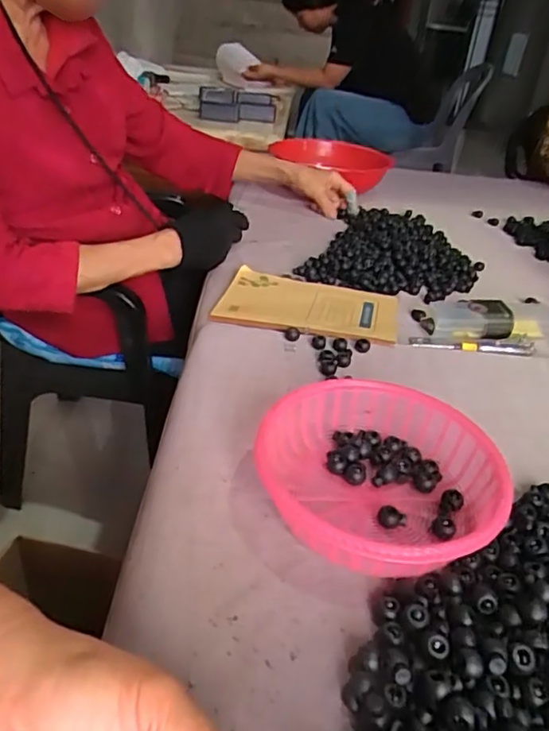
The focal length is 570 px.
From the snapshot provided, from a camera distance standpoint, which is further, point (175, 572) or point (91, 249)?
point (91, 249)

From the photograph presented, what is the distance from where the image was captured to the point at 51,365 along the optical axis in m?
0.937

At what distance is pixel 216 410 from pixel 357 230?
54.1 centimetres

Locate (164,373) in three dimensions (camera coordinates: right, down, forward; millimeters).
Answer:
(-173, 12, 900)

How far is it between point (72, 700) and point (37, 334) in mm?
773

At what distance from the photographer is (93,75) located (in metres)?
0.857

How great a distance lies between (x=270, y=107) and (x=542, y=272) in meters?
1.452

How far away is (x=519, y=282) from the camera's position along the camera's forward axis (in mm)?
896

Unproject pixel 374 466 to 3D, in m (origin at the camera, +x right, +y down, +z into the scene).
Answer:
(0.077, 0.078, 0.443)

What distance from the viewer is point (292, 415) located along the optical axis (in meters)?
0.445

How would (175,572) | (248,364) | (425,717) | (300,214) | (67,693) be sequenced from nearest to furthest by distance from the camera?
(67,693) < (425,717) < (175,572) < (248,364) < (300,214)

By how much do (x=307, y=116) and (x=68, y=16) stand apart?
7.153 feet

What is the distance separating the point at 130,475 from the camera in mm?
1425

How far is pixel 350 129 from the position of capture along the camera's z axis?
270.7cm

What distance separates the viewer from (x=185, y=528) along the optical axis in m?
0.385

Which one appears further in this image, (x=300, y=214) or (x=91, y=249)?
(x=300, y=214)

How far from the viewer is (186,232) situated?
2.762 ft

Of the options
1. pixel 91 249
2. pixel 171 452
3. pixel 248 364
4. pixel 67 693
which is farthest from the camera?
pixel 91 249

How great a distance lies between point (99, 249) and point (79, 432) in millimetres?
768

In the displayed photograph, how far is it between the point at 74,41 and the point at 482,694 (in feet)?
2.873

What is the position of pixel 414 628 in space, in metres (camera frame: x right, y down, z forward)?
(0.079, 0.149, 0.324)

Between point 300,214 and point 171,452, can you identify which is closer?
point 171,452

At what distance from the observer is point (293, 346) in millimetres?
601
